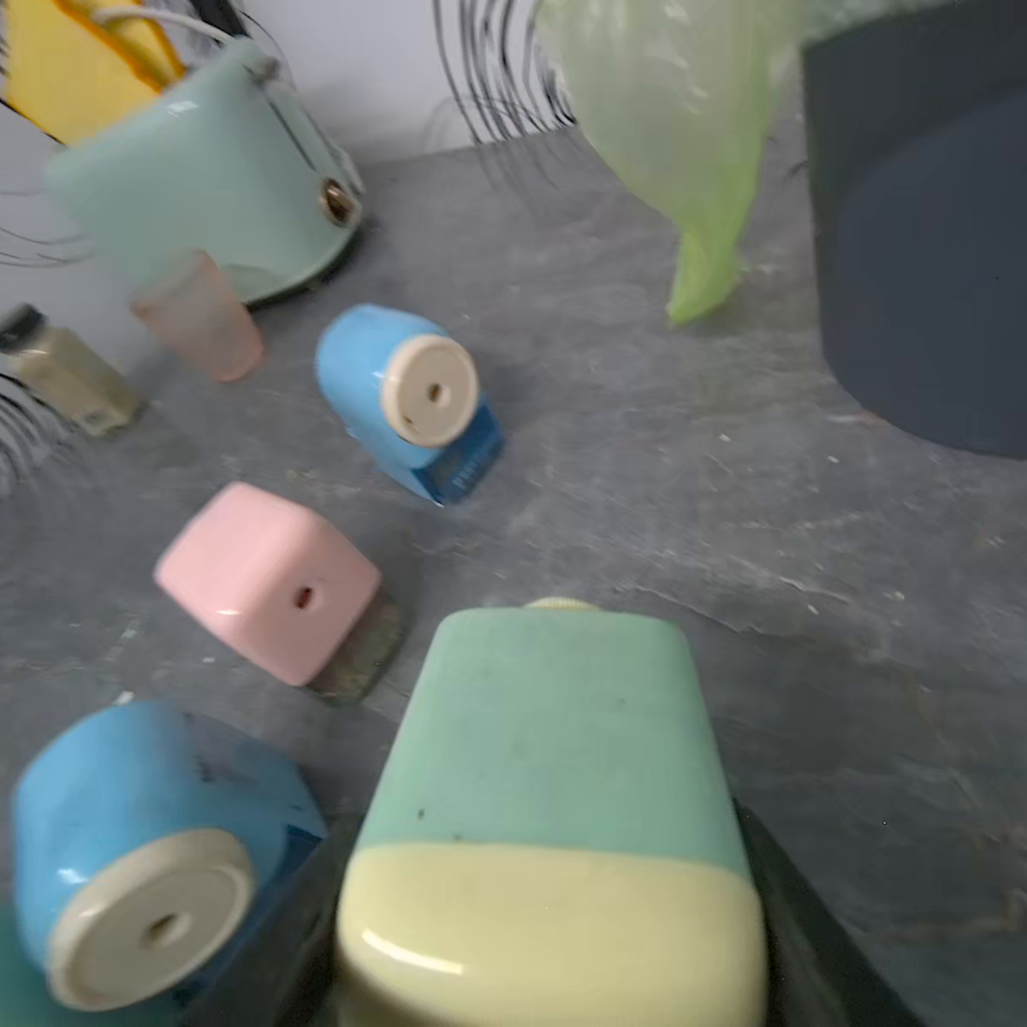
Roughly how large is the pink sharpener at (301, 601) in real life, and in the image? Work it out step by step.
Actual span ≈ 9.8 cm
Edges: (192, 519), (386, 664)
Apparent span = sqrt((386 - 192)^2 + (664 - 519)^2) = 242 px
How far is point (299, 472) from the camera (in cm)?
37.8
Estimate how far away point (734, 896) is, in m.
0.064
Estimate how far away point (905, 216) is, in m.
0.168
